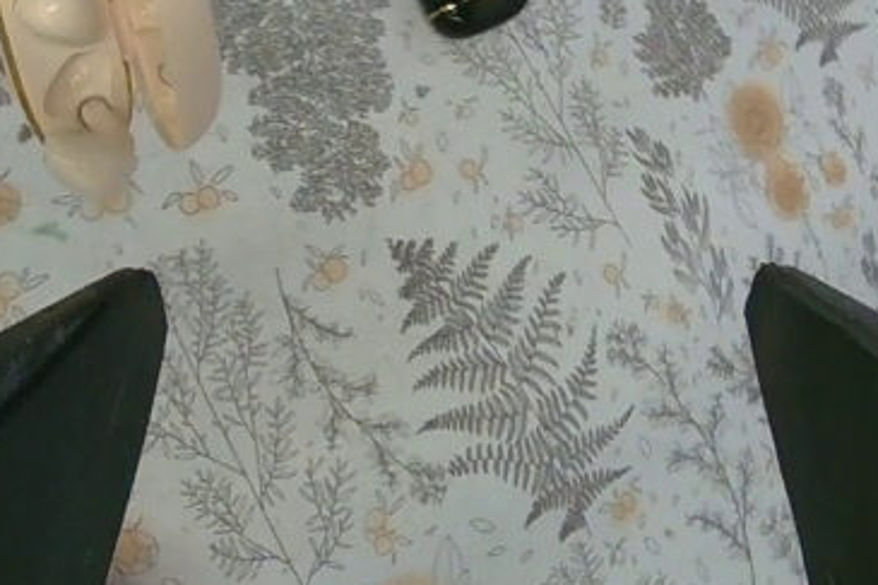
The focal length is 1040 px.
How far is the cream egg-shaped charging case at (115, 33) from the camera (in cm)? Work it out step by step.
Physical span ≈ 4.2 cm
Endpoints: (7, 73), (206, 0)
Span in the image = sqrt((206 - 7)^2 + (73 - 0)^2) = 212 px
Distance = focal length * physical span / span in the image = 1040 * 4.2 / 212 = 20.6 cm
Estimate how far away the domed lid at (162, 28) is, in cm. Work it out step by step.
Physical span ≈ 2.0 cm
Endpoints: (118, 40), (211, 17)
Span in the image = sqrt((211 - 118)^2 + (40 - 17)^2) = 96 px
Distance = focal length * physical span / span in the image = 1040 * 2.0 / 96 = 21.7 cm
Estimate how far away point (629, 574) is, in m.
0.48
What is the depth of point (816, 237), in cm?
56.4
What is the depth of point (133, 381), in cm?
13.6
